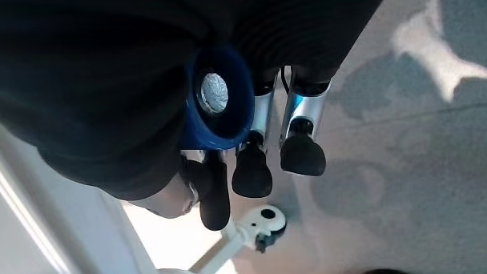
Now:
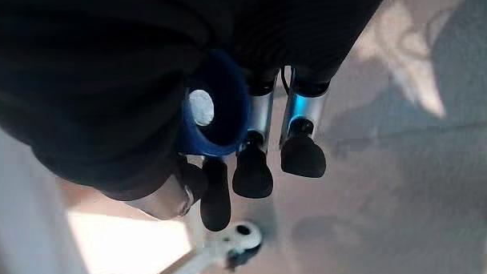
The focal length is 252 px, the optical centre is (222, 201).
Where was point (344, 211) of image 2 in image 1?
[365, 190]
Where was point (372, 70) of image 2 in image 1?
[388, 52]
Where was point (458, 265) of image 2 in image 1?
[479, 234]
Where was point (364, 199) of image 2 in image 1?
[385, 178]
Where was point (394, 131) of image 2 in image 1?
[412, 112]
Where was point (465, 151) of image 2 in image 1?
[484, 127]
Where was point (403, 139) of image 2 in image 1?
[422, 119]
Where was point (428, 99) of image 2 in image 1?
[445, 79]
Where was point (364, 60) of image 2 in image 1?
[379, 42]
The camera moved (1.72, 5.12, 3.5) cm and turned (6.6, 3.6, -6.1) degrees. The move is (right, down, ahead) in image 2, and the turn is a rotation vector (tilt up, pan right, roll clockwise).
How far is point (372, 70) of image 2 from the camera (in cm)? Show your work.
Same point in image 1: (388, 52)
Lens distortion: small
With the camera's turn undone = (388, 52) rotated by (-6.6, -3.6, 6.1) degrees = (370, 109)
Disparity in y = 109 - 70 = 39 px
Pixels from centre = 109 - 201 = -92 px
Depth = (focal length * move down - pixels from centre * move ahead) / disparity = (252 * 5.12 - (-92) * 3.5) / 39 = (1290.24 - (-322)) / 39 = 1612.24 / 39 = 41.3 cm
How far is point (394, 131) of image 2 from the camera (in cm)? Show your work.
Same point in image 1: (412, 112)
Lens distortion: small
With the camera's turn undone = (412, 112) rotated by (-6.6, -3.6, 6.1) degrees = (390, 165)
Disparity in y = 165 - 131 = 34 px
Pixels from centre = 165 - 201 = -36 px
Depth = (focal length * move down - pixels from centre * move ahead) / disparity = (252 * 5.12 - (-36) * 3.5) / 34 = (1290.24 - (-126)) / 34 = 1416.24 / 34 = 41.7 cm
